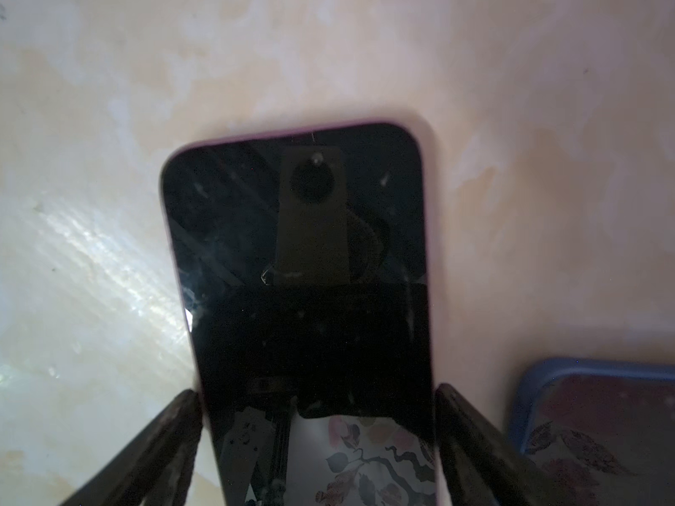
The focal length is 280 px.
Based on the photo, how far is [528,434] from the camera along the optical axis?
99 mm

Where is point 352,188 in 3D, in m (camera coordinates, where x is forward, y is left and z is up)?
(0.077, -0.004, 0.017)

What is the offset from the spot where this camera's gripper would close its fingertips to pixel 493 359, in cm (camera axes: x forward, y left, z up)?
(0.8, -6.2, 1.2)

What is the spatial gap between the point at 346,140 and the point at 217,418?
87mm

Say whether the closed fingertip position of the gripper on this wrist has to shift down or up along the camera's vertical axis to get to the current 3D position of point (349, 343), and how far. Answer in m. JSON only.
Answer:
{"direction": "up", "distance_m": 0.022}

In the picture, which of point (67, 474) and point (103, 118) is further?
point (67, 474)

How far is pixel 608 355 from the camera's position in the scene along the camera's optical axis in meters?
0.11

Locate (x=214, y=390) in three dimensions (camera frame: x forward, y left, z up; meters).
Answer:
(0.086, 0.038, -0.039)

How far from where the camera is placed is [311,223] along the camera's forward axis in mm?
78

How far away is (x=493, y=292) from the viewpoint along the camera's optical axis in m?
0.10

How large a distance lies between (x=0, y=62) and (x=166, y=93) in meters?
0.05

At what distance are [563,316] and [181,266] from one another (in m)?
0.12

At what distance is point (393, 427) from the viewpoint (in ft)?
0.30

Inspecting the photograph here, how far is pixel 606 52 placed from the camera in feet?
0.29

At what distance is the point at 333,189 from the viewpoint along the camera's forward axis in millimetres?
77

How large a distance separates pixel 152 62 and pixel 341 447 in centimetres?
12.2

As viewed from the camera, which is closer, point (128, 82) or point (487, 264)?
point (128, 82)

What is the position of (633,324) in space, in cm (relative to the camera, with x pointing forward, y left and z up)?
(10.7, -10.1, -2.2)

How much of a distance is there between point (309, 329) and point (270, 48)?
7.6cm

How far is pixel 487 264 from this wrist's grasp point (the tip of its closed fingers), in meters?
0.07

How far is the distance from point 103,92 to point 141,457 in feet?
0.30

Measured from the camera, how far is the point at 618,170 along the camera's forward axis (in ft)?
0.31

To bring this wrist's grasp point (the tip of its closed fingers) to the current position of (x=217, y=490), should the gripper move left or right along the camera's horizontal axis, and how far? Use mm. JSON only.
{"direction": "left", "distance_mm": 35}

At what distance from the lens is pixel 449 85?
85 mm

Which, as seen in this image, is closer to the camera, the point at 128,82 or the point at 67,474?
the point at 128,82
